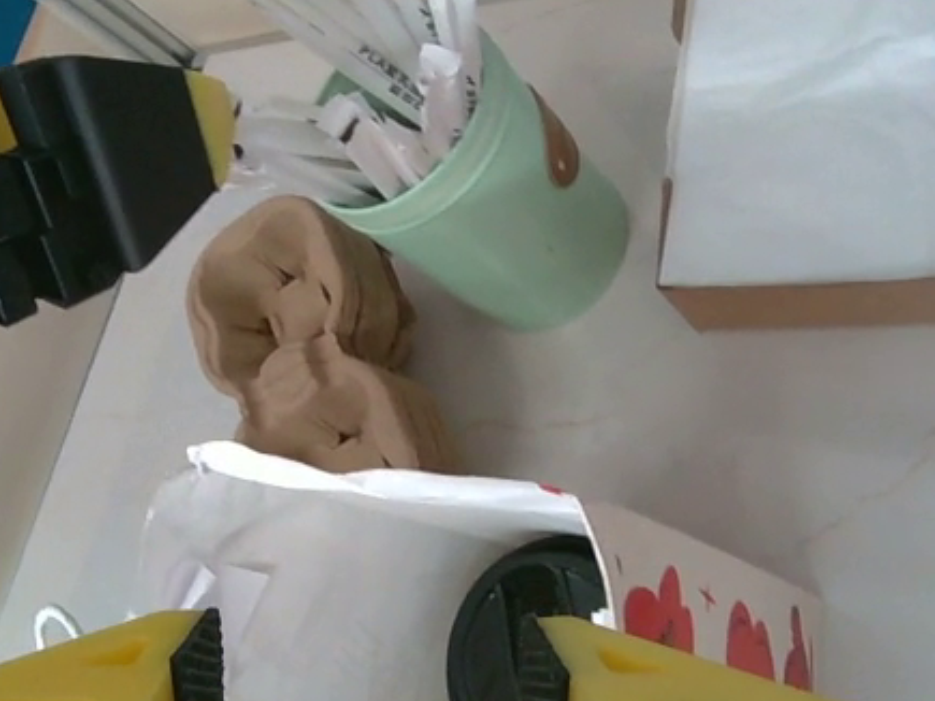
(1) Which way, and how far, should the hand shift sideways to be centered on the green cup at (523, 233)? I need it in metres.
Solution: About 0.073 m to the right, I think.
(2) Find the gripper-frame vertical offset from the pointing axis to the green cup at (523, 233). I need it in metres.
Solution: The gripper should go 0.058 m down.
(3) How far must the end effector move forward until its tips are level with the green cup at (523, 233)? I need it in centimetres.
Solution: 31.4 cm forward.
